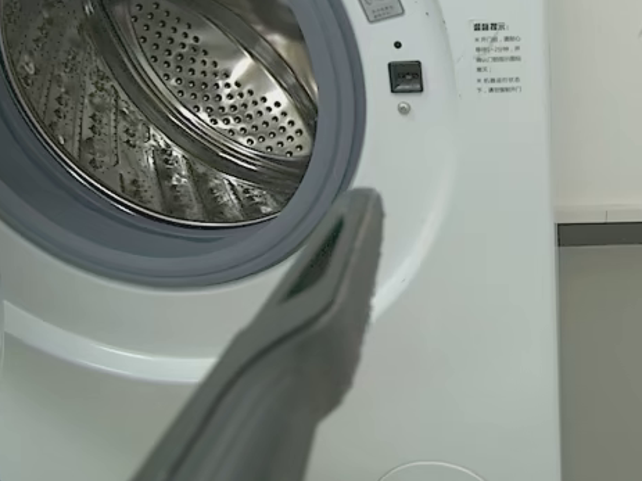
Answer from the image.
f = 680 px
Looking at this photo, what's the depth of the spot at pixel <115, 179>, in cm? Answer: Around 70.8 centimetres.
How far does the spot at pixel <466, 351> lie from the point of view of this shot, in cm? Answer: Around 54.3 centimetres.
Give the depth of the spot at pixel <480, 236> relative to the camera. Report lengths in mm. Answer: Around 487 millimetres.
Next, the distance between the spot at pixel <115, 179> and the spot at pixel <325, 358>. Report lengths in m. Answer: Around 0.649 metres.
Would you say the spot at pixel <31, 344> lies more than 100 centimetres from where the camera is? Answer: No.
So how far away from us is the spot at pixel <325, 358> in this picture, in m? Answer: Around 0.091 metres.
